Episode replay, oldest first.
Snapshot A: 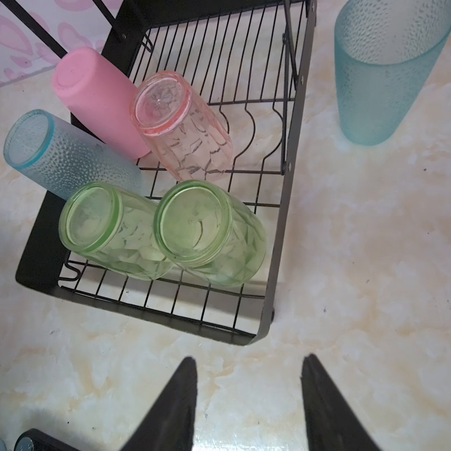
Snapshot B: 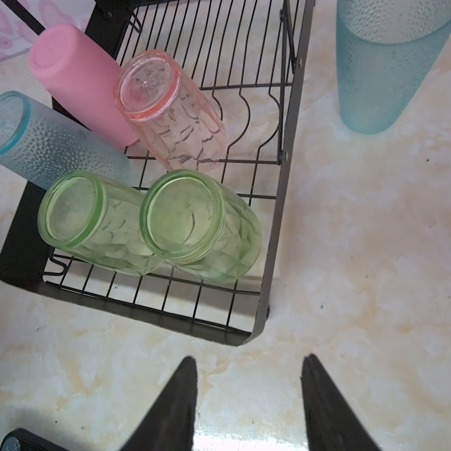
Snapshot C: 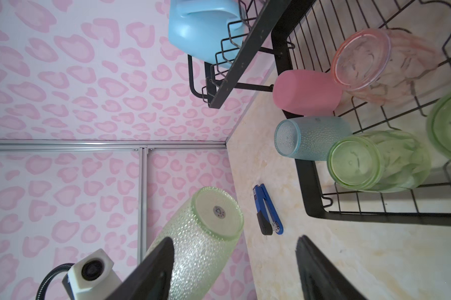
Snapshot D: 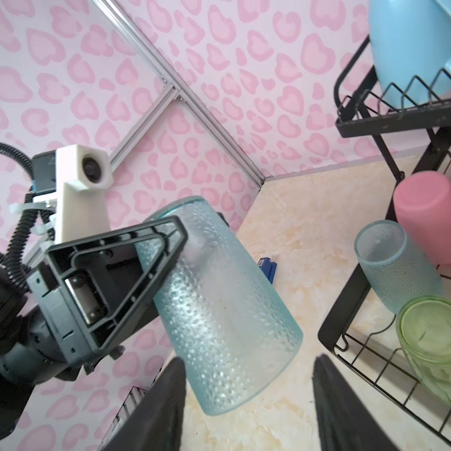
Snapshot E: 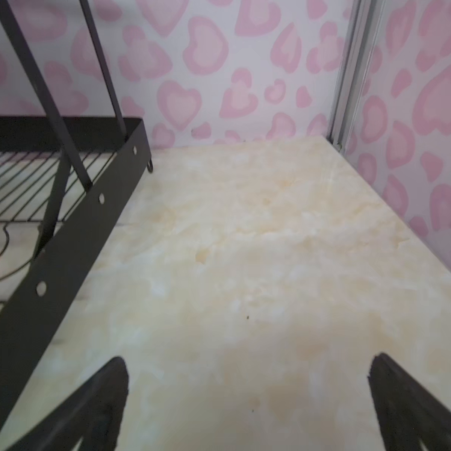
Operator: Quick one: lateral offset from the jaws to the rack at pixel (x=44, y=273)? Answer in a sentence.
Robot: The lateral shift required before the jaws line up with the rack at pixel (x=44, y=273) is 5.3in left.
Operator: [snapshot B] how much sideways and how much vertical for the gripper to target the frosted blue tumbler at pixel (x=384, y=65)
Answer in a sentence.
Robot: The in-plane displacement between the gripper axis and the frosted blue tumbler at pixel (x=384, y=65) amounts to 3.9in right and 4.0in up.
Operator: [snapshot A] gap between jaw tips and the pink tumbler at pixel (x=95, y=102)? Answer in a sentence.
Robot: Distance from the claw tips to the pink tumbler at pixel (x=95, y=102) is estimated at 11.3in.
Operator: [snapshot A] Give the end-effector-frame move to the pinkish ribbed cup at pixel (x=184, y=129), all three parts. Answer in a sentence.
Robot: Along the gripper's own axes, the pinkish ribbed cup at pixel (x=184, y=129) is offset from the fingertips by 2.1in left, 2.3in up and 7.2in forward.
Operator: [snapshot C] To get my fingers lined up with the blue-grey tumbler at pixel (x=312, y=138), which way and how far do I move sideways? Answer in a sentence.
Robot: The side offset from the fingertips to the blue-grey tumbler at pixel (x=312, y=138) works out to 4.8in right.
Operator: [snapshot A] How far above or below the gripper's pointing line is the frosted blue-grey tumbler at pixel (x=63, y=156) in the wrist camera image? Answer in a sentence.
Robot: In the gripper frame, the vertical correction needed to align with the frosted blue-grey tumbler at pixel (x=63, y=156) is 1.5in up.
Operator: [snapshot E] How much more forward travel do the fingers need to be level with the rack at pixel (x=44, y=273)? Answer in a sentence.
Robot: Only counting the approach direction, the rack at pixel (x=44, y=273) is forward of the fingertip plane by 3.1in.
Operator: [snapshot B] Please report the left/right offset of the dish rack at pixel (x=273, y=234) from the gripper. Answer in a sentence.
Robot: Relative to the jaws, the side-to-side position of the dish rack at pixel (x=273, y=234) is 1.0in right.
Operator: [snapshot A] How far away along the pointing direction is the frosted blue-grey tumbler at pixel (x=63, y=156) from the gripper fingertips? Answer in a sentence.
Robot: Along the gripper's pointing direction, the frosted blue-grey tumbler at pixel (x=63, y=156) lies ahead of the fingertips by 7.0in.
